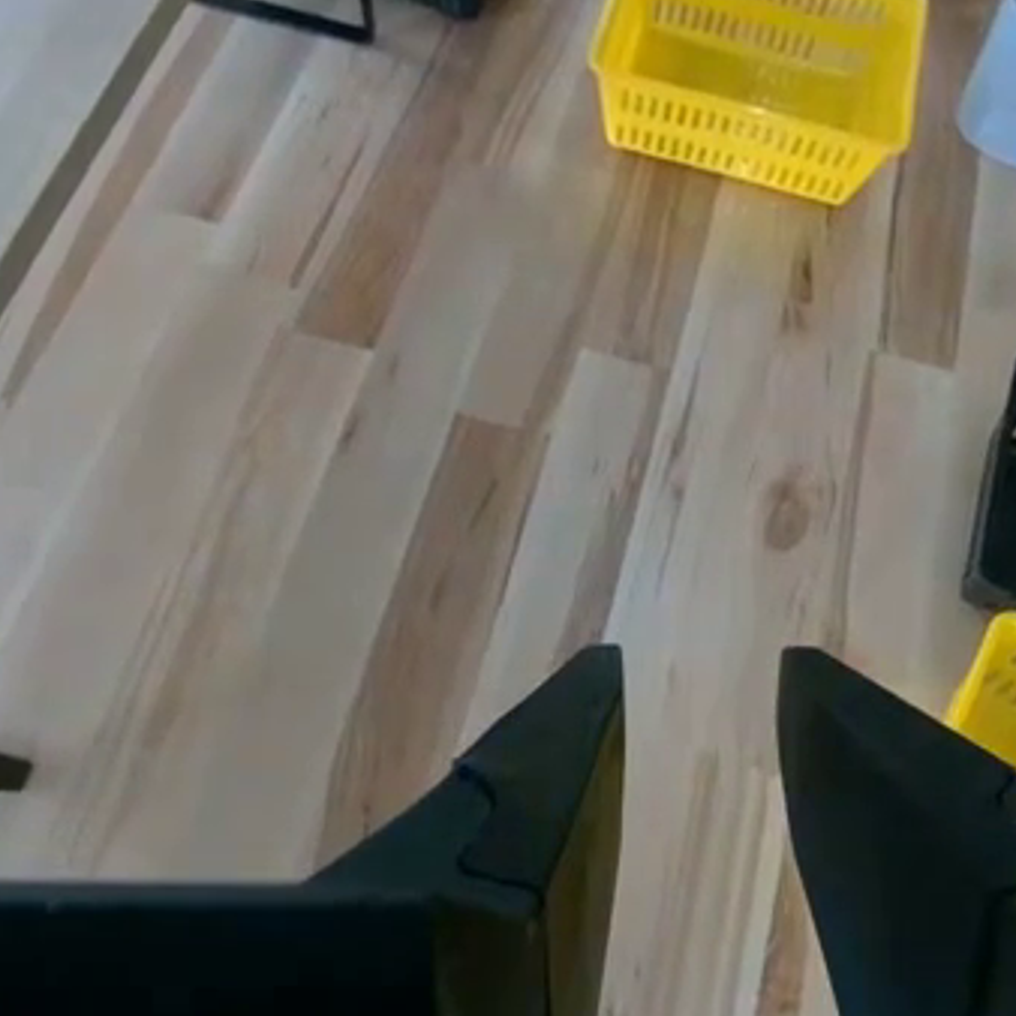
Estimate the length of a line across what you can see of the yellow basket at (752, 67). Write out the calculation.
True size ≈ 15.7 cm
Opposite edges: (590, 55), (912, 98)
Size in pixels = √((912 − 590)² + (98 − 55)²) = 325 px
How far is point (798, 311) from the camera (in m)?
0.476
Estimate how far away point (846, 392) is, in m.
0.462
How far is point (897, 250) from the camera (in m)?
0.496
